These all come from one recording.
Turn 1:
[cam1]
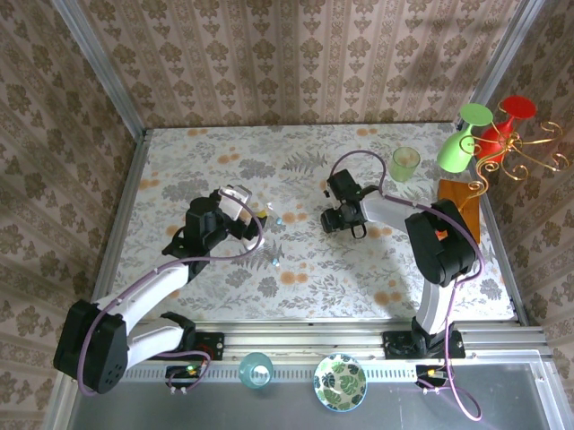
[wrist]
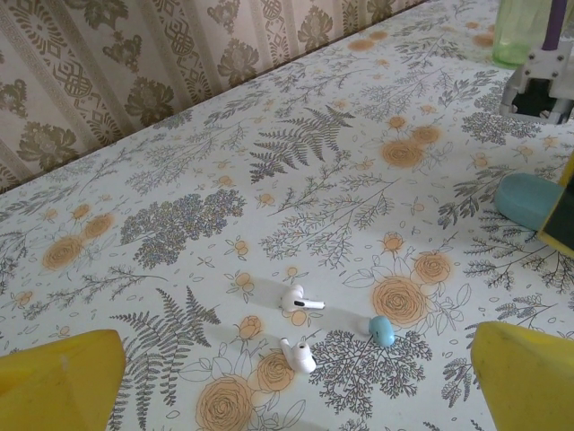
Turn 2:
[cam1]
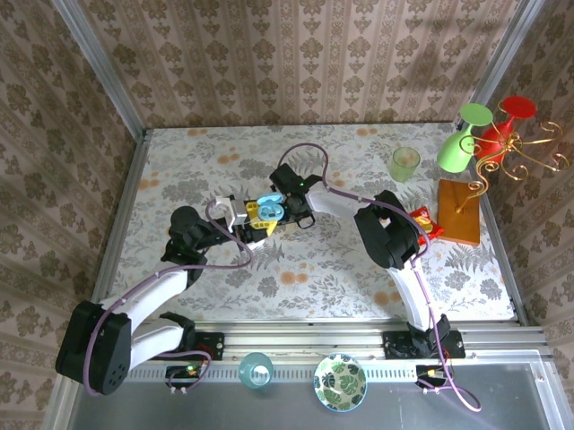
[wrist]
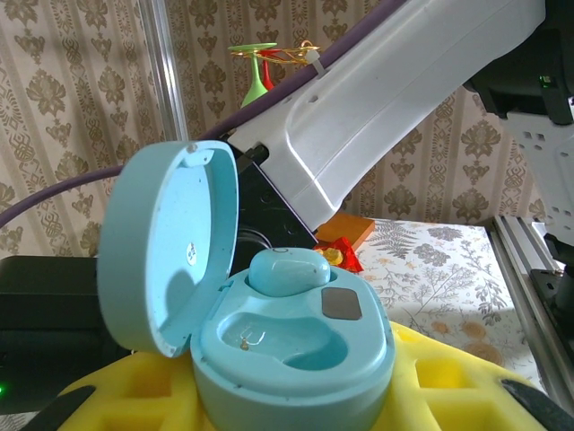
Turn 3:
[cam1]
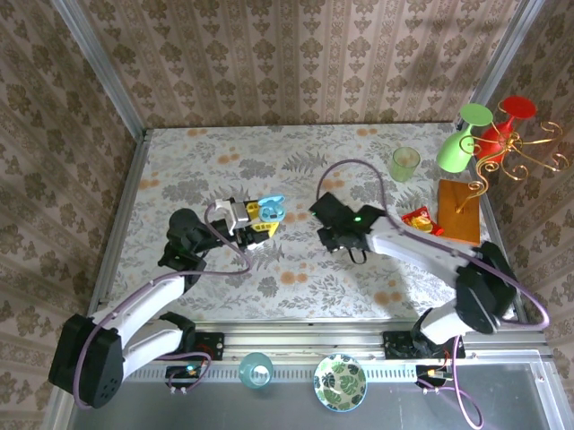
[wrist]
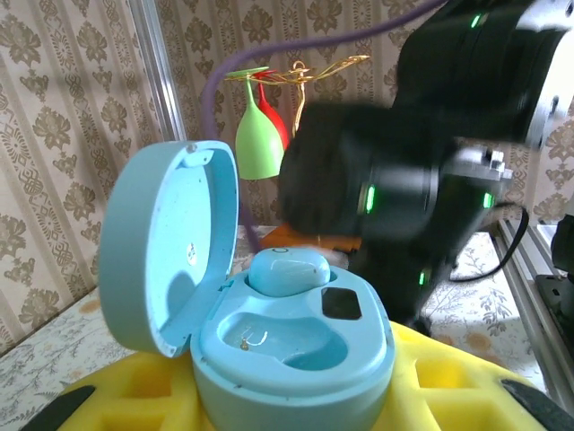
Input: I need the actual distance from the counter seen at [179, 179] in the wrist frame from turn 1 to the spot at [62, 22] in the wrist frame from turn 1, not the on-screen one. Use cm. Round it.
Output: 21
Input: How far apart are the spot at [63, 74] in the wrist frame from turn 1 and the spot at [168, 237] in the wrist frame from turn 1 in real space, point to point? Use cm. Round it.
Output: 25
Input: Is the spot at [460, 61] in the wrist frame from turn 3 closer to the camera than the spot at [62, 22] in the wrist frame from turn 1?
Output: Yes.
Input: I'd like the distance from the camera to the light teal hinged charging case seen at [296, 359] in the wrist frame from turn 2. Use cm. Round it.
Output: 7
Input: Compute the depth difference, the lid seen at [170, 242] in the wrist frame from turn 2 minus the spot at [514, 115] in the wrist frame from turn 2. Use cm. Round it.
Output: -19
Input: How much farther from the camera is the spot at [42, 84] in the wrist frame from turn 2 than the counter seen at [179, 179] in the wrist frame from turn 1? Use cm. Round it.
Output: 16
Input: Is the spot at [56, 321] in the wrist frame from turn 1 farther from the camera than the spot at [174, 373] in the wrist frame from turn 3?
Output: Yes.
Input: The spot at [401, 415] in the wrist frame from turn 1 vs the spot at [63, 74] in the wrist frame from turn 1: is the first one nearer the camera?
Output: Yes.
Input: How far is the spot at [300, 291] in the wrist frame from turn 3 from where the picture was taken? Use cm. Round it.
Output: 8
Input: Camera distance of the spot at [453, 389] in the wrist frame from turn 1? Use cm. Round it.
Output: 22
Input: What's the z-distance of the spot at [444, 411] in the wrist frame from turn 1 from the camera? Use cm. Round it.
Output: 22
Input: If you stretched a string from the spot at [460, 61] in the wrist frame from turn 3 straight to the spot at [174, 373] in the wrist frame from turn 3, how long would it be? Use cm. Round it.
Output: 19
